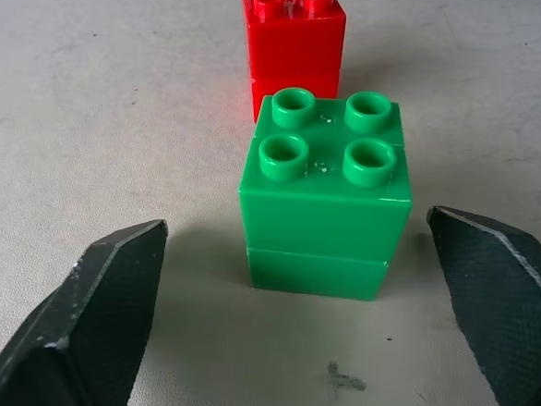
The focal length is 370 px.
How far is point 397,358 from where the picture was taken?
0.277ft

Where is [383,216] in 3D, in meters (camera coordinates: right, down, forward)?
(0.022, 0.003, 0.071)

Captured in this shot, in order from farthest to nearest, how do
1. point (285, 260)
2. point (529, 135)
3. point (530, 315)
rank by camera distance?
1. point (529, 135)
2. point (285, 260)
3. point (530, 315)

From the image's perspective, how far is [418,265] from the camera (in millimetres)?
99

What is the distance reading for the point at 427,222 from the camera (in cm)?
9.8

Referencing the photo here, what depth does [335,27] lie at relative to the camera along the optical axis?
0.366ft

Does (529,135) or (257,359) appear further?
(529,135)

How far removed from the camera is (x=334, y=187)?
71mm

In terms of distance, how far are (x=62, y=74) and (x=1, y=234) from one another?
0.282 ft

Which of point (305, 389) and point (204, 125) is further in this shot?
point (204, 125)

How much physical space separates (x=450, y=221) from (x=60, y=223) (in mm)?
108

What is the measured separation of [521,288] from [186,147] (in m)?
0.103

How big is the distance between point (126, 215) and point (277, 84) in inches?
2.54

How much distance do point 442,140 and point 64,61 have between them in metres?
0.165

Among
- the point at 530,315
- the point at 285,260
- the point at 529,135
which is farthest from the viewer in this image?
the point at 529,135

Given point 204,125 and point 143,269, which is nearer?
point 143,269

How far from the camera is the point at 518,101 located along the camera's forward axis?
135 mm

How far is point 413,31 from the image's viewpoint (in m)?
0.168

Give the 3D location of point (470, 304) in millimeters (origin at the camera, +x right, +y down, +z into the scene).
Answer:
(43, 22, 77)

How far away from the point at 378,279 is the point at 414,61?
10.8cm

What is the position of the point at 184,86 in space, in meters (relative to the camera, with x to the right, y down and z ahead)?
(-0.035, -0.048, 0.149)

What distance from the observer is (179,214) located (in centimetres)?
11.0

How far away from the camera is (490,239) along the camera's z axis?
2.89 inches
